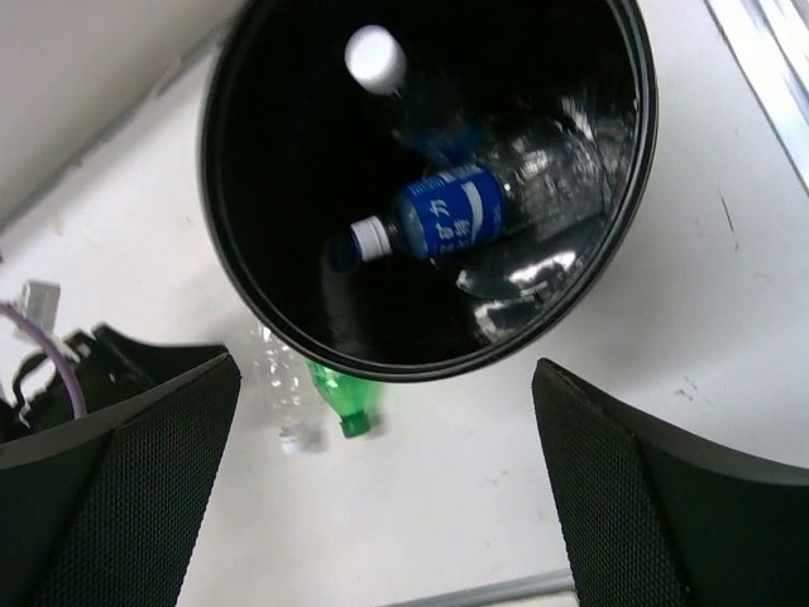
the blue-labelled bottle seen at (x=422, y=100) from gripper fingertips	23.3 cm
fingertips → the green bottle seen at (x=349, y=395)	37.8 cm
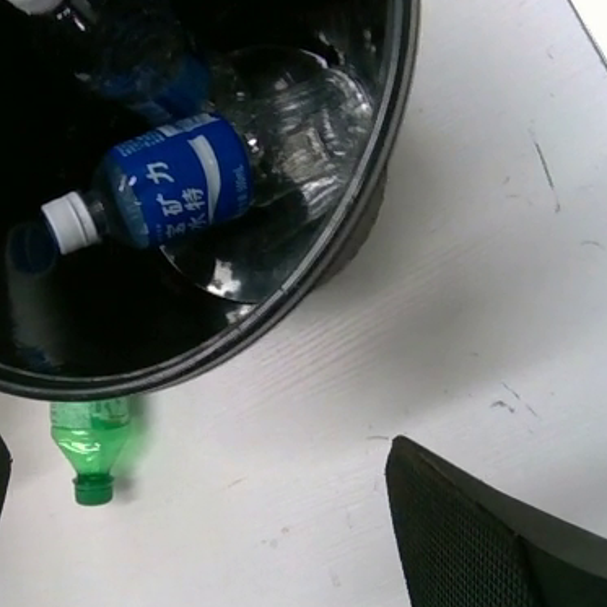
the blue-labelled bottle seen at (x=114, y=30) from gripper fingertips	23.9 cm
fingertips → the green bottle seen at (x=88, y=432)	34.4 cm
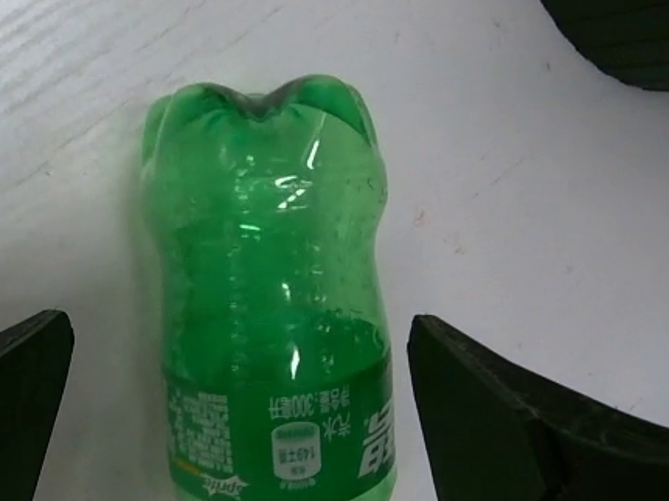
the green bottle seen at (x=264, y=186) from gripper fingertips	3.5 cm
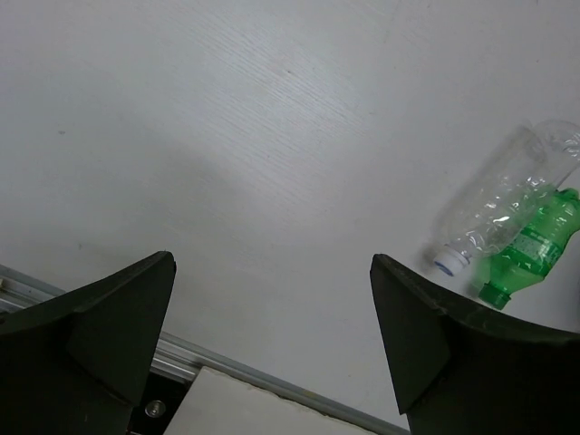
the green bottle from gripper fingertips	37.7 cm
